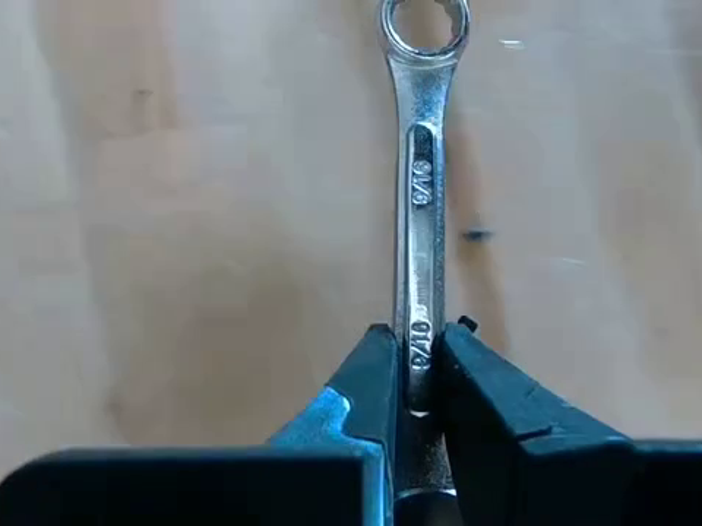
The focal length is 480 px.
### Please report the distance between the lens and the silver wrench seen at column 419, row 174. In inches, please. Roughly is fine.
4 in or so.

### please estimate depth for the spot at column 252, row 110
In inches, please. Roughly is fine.
Its depth is about 5 in.

### Range to the spot at column 688, row 231? In inches, please. Roughly is fine.
It's 5 in away.

### Find the real distance, not the image one, between the spot at column 688, row 231 and the spot at column 177, row 291. In inches, please. Roughly is fine.
About 6 in apart.

### Is the spot at column 290, row 184 nearer than 9 in to the camera or not? Answer yes or no.
Yes

### What's the distance between the silver wrench seen at column 419, row 174 and the spot at column 601, row 385? In inches, please. Roughly is fine.
Around 3 in, point to point.

